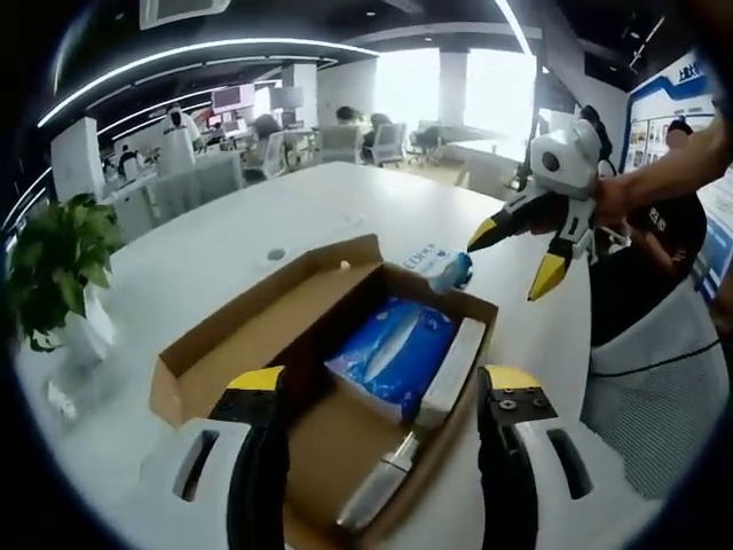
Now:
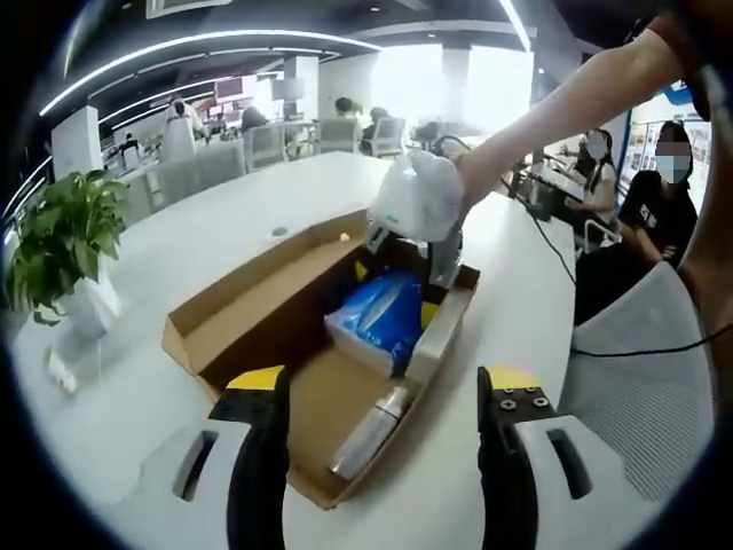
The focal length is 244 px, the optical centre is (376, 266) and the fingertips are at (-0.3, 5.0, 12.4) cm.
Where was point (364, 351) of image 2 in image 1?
[370, 401]
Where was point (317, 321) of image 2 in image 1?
[317, 367]
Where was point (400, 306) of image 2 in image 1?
[409, 350]
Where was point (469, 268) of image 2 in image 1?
[486, 303]
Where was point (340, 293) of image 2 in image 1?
[343, 336]
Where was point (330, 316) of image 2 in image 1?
[331, 363]
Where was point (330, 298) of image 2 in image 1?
[331, 341]
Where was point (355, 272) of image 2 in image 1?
[359, 309]
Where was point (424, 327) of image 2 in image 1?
[436, 370]
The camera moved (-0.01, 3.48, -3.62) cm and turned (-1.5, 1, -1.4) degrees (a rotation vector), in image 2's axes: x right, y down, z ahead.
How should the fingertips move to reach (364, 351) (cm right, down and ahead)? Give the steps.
Same point in image 1: (370, 401)
Lens distortion: too large to triangulate
Depth ≈ 25.5 cm
Right of the camera ≈ -1.2 cm
Down from the camera ≈ 9.3 cm
Offset = (right, down, depth) - fingertips = (-1.2, 9.3, 25.5) - (-0.3, 5.0, 12.4) = (-0.9, 4.3, 13.1) cm
Is that point where the fingertips would close? no
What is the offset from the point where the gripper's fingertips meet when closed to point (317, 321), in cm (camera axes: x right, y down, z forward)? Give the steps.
Same point in image 1: (317, 367)
Lens distortion: too large to triangulate
Depth ≈ 27.8 cm
Right of the camera ≈ -6.9 cm
Down from the camera ≈ 6.5 cm
Offset = (right, down, depth) - fingertips = (-6.9, 6.5, 27.8) - (-0.3, 5.0, 12.4) = (-6.6, 1.5, 15.4) cm
Is that point where the fingertips would close? no
